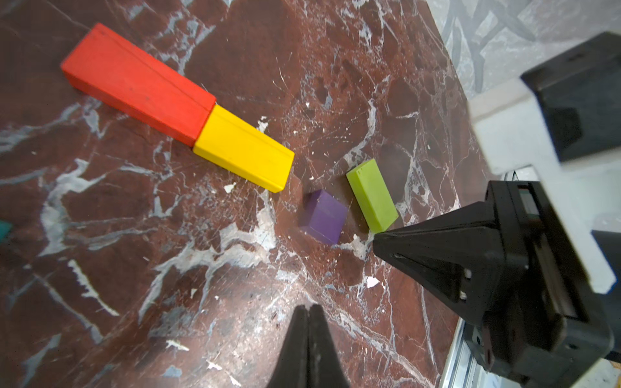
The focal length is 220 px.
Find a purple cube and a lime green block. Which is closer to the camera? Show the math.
Purple cube: at (322, 221), depth ~ 16.4 cm
Lime green block: at (365, 178), depth ~ 19.8 cm
Comparison: 16.4 < 19.8
Answer: purple cube
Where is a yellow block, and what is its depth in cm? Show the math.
Location: (231, 144)
Endpoints: (203, 127), (288, 172)
Size in pixels = sqrt((288 - 203)**2 + (172 - 127)**2) = 96 px
True size ~ 5.9 cm
Depth = focal length * true size / size in pixels = 220 * 5.9 / 96 = 13.5 cm
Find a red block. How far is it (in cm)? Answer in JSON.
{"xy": [106, 66], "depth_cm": 10.6}
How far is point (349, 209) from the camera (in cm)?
20.2
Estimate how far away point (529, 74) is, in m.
0.08
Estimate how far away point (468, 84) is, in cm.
47.1
